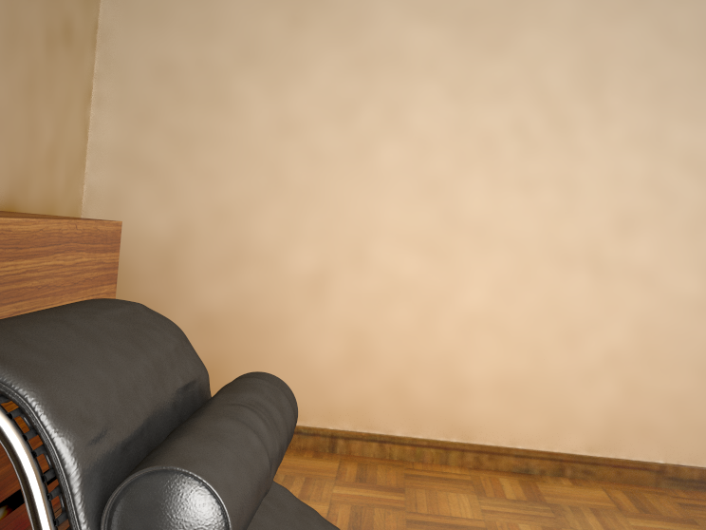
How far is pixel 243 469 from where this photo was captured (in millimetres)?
908

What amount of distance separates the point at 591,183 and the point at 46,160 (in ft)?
7.09

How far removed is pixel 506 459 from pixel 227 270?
1.39m

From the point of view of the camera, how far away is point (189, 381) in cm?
122

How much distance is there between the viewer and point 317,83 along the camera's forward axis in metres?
3.48

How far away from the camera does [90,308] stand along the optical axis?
120 cm

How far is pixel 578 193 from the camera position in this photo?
3.45 m

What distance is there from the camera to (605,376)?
11.4 ft

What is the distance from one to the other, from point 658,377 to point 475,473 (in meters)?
0.84

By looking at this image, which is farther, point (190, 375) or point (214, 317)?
point (214, 317)

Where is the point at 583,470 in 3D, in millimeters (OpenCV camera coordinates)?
(935, 833, 3491)

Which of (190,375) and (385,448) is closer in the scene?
(190,375)

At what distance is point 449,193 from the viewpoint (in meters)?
3.47

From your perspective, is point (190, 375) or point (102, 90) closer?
point (190, 375)

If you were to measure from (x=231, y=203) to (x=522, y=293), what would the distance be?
1.27 meters

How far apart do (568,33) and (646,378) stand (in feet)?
4.73

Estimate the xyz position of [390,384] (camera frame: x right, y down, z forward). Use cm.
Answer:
(15, 49, 352)

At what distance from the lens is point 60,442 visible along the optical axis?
2.69 ft

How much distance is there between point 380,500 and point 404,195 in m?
1.22

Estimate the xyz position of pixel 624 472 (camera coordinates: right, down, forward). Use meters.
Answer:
(1.10, 0.84, 3.48)

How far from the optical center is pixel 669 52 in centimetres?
341
